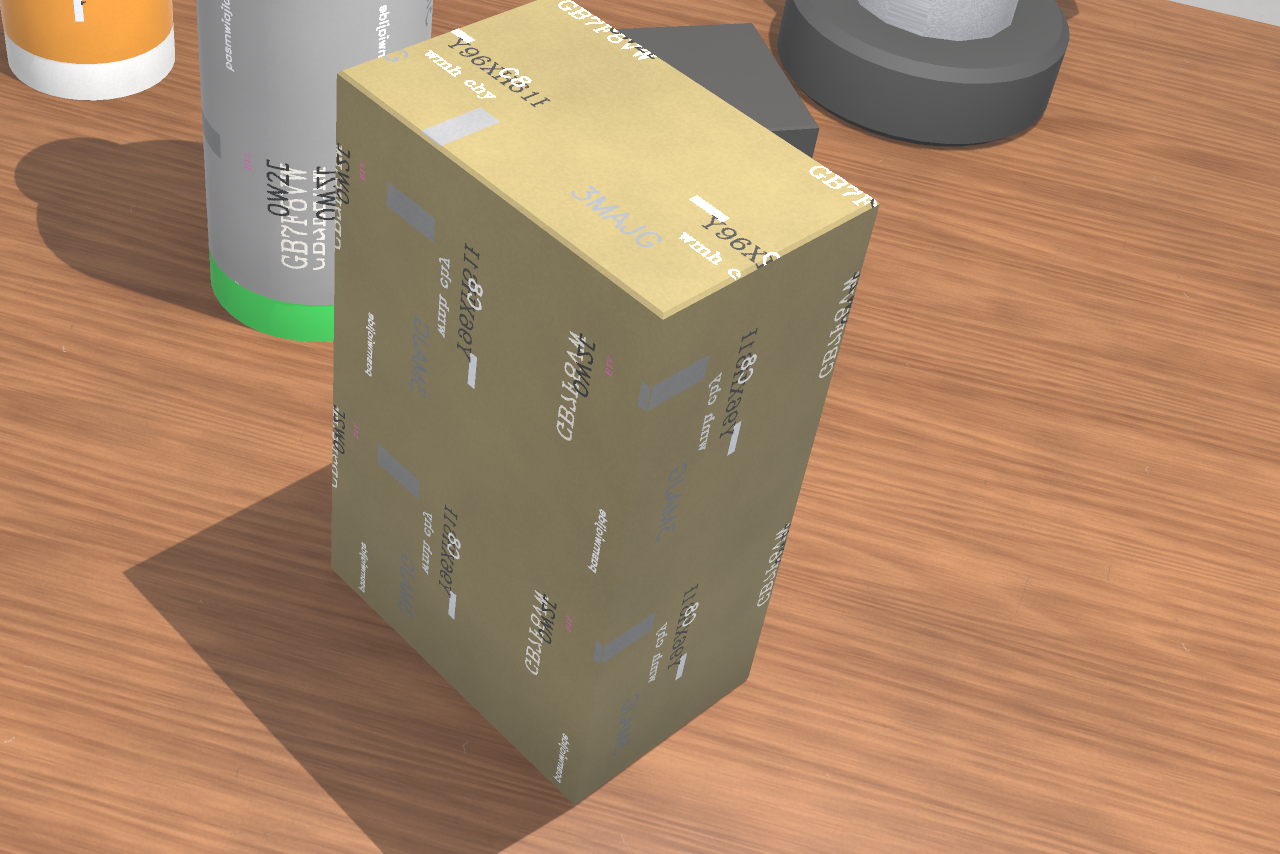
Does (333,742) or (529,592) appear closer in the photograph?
(529,592)

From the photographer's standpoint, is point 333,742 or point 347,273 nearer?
point 347,273

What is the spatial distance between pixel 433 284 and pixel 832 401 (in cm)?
20.8

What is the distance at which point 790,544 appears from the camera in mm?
499

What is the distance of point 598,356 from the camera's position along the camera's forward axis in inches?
13.26

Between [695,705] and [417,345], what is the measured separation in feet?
0.41

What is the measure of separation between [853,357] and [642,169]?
0.747 ft

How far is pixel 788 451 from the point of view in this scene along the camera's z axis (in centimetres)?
39.3

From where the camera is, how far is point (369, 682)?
17.47 inches

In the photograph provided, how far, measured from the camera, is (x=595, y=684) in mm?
391

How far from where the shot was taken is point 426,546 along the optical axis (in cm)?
42.3

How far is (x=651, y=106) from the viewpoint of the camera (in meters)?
0.37

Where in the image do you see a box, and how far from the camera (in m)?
[575, 373], 0.345 m

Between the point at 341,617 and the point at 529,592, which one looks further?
the point at 341,617

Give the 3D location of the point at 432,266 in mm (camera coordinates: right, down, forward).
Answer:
(-44, -34, 367)

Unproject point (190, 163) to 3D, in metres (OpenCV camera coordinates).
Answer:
(-0.155, -0.091, 0.594)

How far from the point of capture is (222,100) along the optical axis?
0.49m

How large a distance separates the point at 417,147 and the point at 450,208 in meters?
0.01
